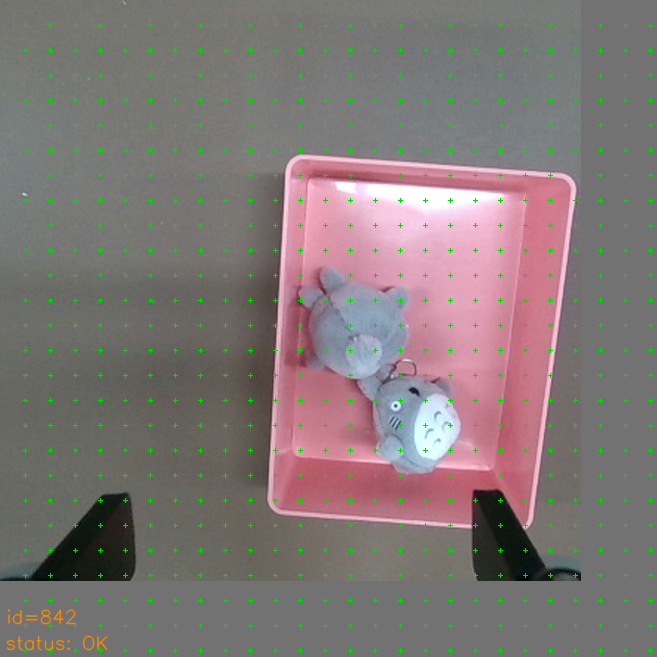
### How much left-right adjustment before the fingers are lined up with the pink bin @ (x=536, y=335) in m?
Right: 0.193 meters.

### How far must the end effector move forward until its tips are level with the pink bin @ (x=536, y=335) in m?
Approximately 0.358 meters.

